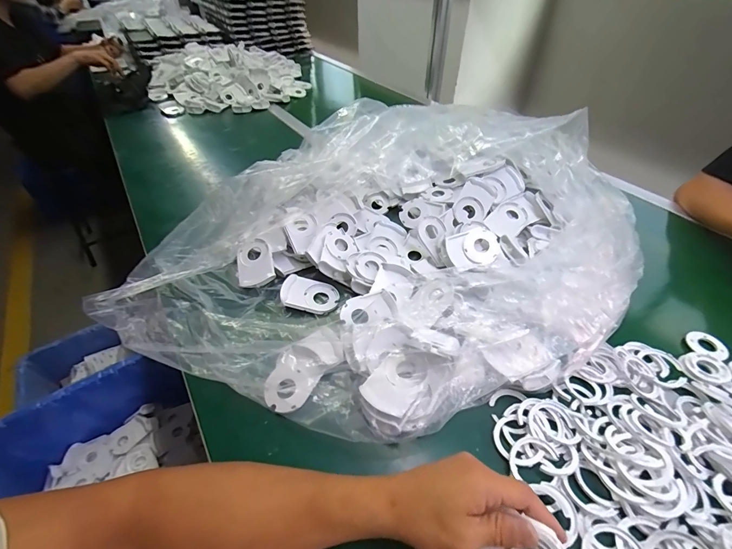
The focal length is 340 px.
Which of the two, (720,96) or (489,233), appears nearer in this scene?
(489,233)

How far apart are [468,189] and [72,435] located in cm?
97.5

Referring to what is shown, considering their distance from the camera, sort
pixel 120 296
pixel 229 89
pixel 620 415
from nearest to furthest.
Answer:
pixel 620 415 < pixel 120 296 < pixel 229 89

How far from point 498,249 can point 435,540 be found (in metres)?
0.381

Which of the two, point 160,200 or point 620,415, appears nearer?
point 620,415

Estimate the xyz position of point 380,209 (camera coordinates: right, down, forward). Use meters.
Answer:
(0.029, -0.126, 0.665)

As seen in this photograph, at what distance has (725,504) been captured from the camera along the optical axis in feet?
1.045

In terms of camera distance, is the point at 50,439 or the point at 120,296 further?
the point at 50,439

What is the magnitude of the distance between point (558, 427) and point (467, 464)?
0.154 m

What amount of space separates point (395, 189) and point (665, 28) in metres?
1.532

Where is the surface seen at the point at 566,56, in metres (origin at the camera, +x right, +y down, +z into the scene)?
(0.869, -0.946, 1.491)

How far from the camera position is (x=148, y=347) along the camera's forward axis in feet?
1.432

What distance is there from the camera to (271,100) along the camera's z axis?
1152mm

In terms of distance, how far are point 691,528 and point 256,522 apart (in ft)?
1.252

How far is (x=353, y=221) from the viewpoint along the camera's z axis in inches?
23.37

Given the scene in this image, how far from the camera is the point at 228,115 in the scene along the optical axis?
3.624 ft

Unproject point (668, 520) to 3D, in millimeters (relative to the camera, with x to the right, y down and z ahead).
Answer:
(273, 222, 310)

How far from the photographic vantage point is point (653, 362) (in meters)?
0.432

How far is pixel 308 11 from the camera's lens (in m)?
1.538

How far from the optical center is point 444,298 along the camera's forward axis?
18.23 inches

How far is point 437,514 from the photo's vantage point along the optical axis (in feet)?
0.856

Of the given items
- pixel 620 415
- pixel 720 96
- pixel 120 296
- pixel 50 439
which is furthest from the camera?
pixel 720 96

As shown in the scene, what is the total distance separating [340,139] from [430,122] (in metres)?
0.190
